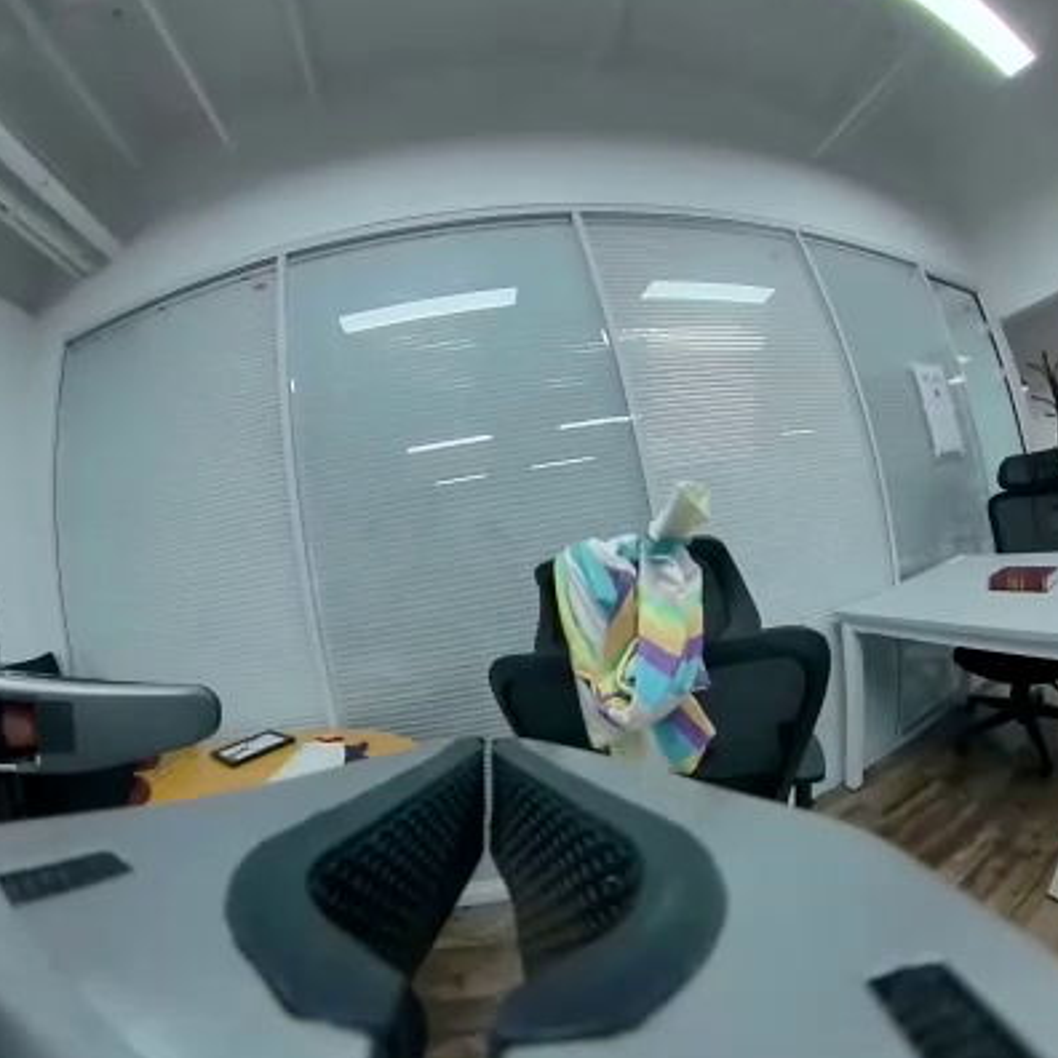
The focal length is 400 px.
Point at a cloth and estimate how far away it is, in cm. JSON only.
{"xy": [631, 594], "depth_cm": 44.3}
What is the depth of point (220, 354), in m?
1.11
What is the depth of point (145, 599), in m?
1.04
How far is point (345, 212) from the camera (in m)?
1.15
